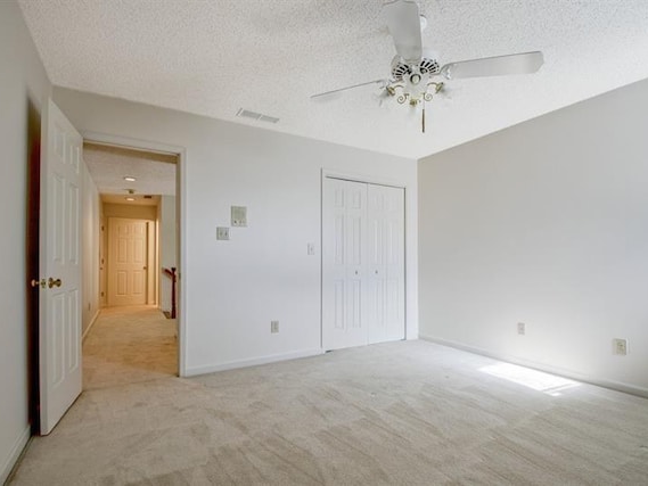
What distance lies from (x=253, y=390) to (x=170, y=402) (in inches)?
23.6

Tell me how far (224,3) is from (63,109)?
1.81 m

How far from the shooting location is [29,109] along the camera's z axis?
87.8 inches

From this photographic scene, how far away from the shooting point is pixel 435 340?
14.7 ft

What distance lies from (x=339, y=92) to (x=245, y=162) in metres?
1.69

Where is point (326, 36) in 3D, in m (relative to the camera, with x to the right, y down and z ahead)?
(0.02, -1.23, 2.15)

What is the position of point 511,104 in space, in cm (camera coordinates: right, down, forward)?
(162, -120, 307)

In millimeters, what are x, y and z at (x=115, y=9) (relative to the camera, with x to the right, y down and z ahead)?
(-1106, -1241, 1952)

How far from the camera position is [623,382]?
9.03 feet

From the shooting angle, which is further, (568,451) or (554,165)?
(554,165)

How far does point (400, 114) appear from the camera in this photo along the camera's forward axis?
3314mm

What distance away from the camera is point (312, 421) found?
7.61 feet

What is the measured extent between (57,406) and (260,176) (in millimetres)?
2412

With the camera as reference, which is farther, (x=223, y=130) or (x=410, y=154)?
(x=410, y=154)

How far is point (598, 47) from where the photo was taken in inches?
87.6

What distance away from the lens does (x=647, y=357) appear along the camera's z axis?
2634mm

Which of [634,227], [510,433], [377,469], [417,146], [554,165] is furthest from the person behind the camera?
[417,146]

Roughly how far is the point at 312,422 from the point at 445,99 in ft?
7.14

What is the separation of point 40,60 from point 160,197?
519 centimetres

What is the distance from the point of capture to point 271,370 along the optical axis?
339cm

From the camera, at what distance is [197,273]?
332 cm

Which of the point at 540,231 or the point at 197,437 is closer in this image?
the point at 197,437

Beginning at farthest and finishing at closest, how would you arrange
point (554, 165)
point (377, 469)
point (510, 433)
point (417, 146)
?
1. point (417, 146)
2. point (554, 165)
3. point (510, 433)
4. point (377, 469)
